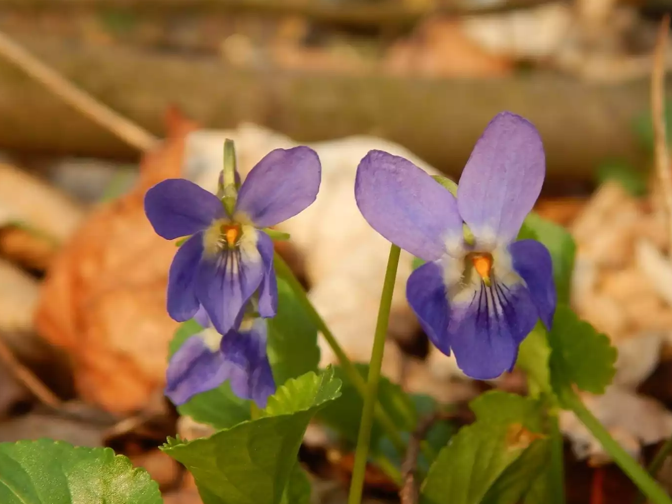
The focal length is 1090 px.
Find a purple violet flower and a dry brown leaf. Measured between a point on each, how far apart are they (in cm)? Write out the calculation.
Purple violet flower: pixel (469, 243), depth: about 8.6 cm
Dry brown leaf: pixel (115, 292), depth: about 14.6 cm
Offset in the image plane: about 4.2 cm
Depth offset = 14.6 - 8.6 = 6.0 cm
Total distance = sqrt(offset in the image plane^2 + depth offset^2) = sqrt(4.2^2 + 6.0^2) = 7.3 cm
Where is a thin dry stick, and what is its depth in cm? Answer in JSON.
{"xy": [669, 192], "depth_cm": 12.1}
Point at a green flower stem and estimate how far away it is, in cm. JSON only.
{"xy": [370, 398], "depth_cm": 8.9}
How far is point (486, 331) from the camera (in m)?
0.086
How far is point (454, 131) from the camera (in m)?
0.215
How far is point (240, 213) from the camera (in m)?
0.087
